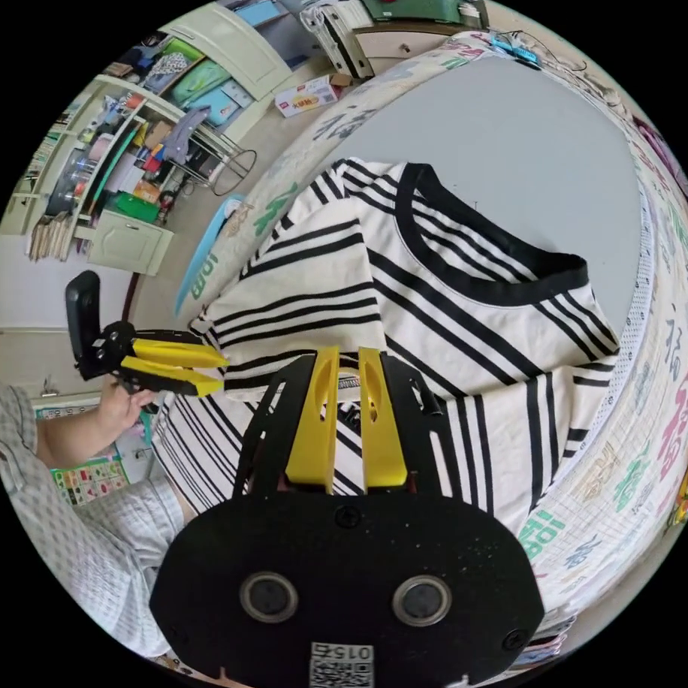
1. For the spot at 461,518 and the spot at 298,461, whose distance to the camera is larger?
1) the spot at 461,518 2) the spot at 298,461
2
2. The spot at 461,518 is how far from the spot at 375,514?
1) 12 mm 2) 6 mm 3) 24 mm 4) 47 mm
3
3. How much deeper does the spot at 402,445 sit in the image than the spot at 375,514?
23 mm
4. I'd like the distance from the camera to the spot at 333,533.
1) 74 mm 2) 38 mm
2
